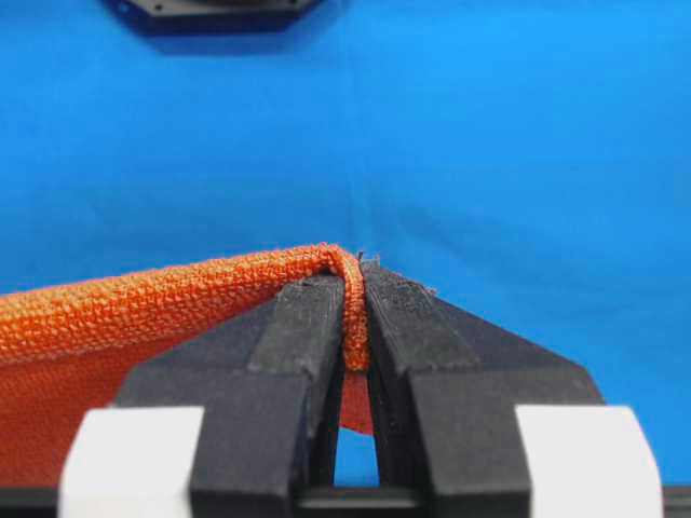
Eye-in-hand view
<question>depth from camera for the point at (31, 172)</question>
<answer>~377 mm</answer>
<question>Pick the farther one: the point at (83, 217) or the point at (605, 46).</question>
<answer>the point at (605, 46)</answer>
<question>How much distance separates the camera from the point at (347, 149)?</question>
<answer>~383 mm</answer>
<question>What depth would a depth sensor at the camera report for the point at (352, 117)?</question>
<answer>~395 mm</answer>
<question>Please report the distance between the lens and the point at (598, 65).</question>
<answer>~418 mm</answer>
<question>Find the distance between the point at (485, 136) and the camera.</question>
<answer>~389 mm</answer>
